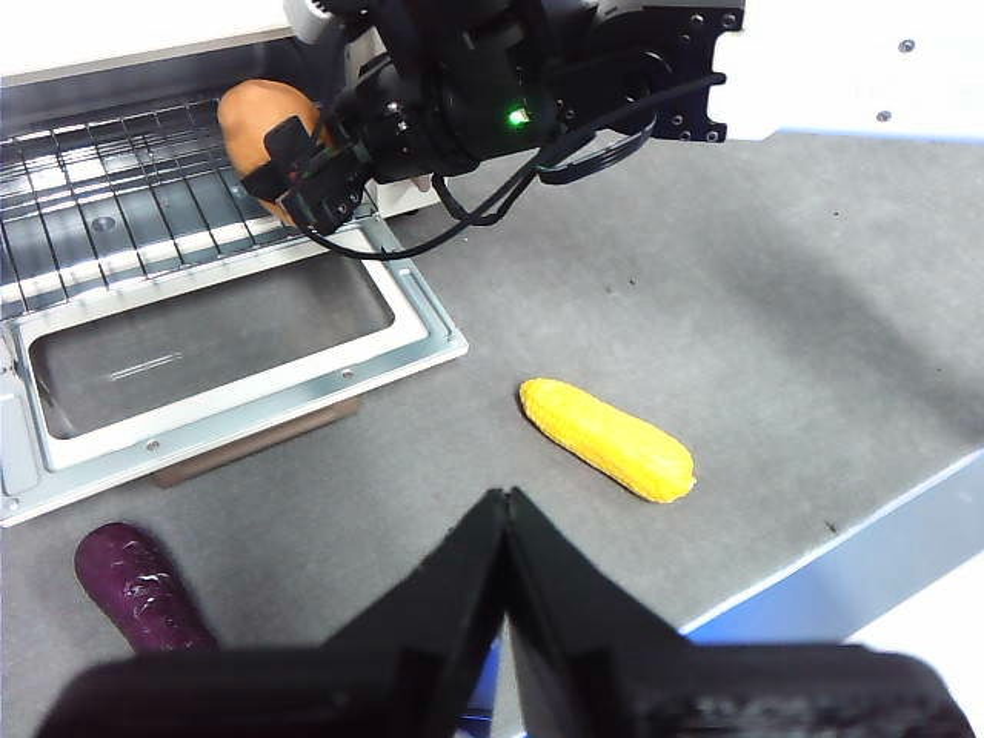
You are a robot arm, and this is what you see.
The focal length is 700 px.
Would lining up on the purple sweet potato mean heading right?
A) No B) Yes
A
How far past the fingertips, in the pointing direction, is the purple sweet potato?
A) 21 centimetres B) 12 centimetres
A
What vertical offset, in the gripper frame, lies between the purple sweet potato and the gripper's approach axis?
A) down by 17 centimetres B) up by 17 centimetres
A
